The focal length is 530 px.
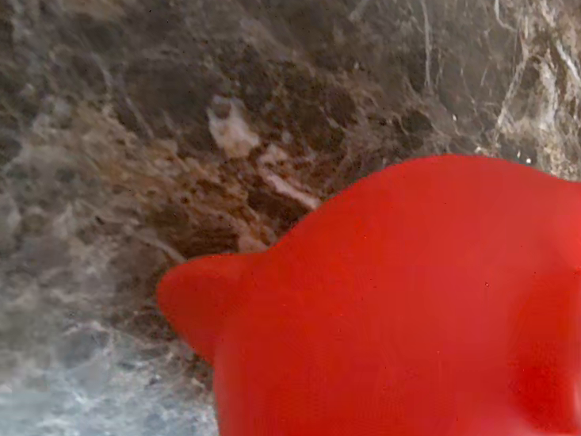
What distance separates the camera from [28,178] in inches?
5.59

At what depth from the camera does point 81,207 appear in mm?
148

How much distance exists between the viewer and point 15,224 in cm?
14.2

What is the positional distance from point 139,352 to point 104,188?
0.042 meters

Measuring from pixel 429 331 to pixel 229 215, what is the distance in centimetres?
8.6

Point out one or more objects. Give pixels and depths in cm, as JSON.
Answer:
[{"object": "red piggy bank", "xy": [418, 401], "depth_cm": 9.1}]

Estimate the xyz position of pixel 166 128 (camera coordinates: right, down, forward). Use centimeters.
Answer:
(-2.9, -2.2, 15.5)

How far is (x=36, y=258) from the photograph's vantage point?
0.475ft

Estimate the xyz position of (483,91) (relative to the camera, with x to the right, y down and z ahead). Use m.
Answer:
(0.083, -0.051, 0.218)

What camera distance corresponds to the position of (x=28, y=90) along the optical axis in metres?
0.140

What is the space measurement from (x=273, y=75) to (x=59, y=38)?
0.174 ft

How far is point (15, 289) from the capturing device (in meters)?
0.144

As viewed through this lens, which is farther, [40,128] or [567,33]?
[567,33]

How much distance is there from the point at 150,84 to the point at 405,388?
0.100m

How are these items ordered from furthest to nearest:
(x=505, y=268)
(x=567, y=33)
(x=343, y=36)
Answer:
(x=567, y=33) → (x=343, y=36) → (x=505, y=268)

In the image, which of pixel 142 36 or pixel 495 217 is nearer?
pixel 495 217

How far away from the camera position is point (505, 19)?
0.725 ft

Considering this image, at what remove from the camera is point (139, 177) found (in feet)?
0.504
